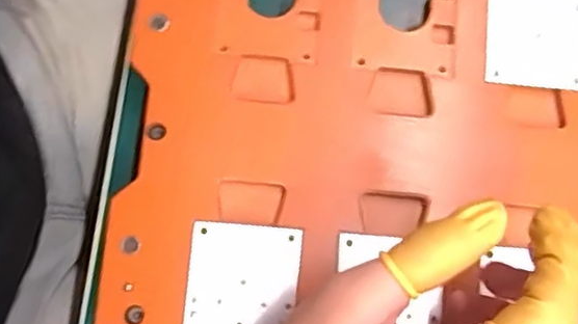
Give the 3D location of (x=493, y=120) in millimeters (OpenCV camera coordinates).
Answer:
(90, -18, 297)

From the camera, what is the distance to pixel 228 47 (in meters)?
0.297

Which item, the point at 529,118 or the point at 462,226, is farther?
the point at 529,118

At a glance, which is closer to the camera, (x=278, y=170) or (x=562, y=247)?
(x=562, y=247)

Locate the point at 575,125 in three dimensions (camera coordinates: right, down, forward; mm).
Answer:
(126, -16, 297)

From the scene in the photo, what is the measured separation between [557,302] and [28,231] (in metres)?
0.391

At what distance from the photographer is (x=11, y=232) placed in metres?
0.471

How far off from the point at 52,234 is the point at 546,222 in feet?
1.272

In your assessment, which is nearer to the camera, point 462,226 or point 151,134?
point 462,226

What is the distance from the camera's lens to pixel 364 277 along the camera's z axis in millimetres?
219

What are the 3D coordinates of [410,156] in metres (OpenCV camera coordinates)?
(0.052, -0.002, 0.290)

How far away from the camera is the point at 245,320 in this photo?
0.905 feet

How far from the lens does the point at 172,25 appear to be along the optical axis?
300mm

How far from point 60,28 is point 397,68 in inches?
12.01

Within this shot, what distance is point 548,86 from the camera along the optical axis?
0.986ft

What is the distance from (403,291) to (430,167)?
84 mm

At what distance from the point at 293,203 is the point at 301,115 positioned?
3.8cm

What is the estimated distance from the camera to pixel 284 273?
0.279 m

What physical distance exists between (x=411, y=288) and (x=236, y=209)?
0.094 metres

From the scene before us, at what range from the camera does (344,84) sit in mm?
297

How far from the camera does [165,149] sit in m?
0.290
